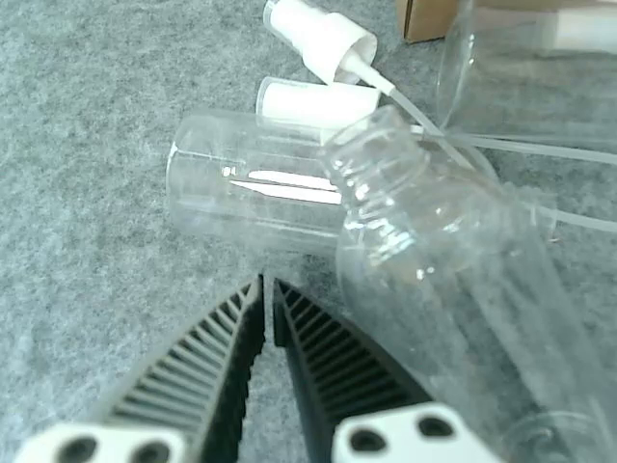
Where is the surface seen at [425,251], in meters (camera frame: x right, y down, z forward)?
(0.034, 0.005, 0.125)

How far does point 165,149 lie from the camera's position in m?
0.18

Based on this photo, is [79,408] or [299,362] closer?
[299,362]

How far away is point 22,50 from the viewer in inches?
7.88

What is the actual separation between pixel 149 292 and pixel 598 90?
0.18 metres

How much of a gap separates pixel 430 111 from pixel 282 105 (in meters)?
0.06

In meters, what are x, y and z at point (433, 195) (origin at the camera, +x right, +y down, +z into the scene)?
(0.037, -0.012, 0.128)

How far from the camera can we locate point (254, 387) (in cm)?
15.4

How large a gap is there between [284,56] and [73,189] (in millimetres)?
101

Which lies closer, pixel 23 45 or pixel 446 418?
pixel 446 418

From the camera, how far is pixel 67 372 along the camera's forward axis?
16.2cm

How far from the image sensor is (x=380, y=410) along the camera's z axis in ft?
0.27

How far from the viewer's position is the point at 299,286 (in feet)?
0.52

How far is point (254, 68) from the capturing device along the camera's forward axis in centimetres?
17.8

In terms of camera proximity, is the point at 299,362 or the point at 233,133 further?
the point at 233,133

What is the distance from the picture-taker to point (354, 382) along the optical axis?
0.09 m

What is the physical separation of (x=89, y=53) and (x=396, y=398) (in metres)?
0.19
